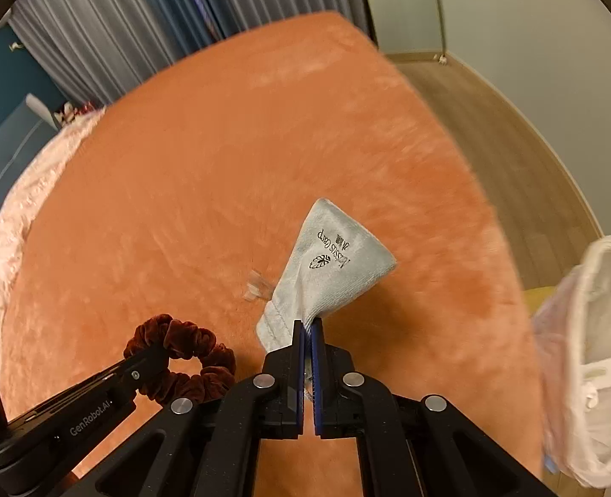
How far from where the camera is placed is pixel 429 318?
188mm

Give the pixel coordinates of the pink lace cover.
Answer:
[29, 190]

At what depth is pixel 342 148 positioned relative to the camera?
0.306 metres

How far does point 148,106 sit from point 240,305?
891 millimetres

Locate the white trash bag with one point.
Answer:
[599, 361]

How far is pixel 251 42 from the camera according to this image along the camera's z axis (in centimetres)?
75.6

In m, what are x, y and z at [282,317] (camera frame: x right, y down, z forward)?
(-0.014, 0.041, 0.153)

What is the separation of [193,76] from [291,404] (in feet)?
3.256

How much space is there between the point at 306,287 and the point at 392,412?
0.280ft

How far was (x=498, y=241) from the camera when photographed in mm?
206

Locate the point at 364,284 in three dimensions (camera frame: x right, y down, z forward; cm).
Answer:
(2.8, 1.7, 12.4)

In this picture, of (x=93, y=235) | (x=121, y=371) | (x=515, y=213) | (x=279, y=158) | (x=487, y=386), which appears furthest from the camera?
(x=515, y=213)

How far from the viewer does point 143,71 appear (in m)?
1.342

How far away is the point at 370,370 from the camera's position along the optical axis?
180mm

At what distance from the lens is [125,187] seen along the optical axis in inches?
17.41

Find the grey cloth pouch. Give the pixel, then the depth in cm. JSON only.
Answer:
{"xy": [333, 258], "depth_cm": 13.6}

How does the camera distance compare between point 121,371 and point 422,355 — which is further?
point 422,355

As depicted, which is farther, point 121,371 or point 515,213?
point 515,213

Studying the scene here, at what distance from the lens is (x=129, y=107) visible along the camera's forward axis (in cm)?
85.3

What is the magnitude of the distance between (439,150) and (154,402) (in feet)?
1.405
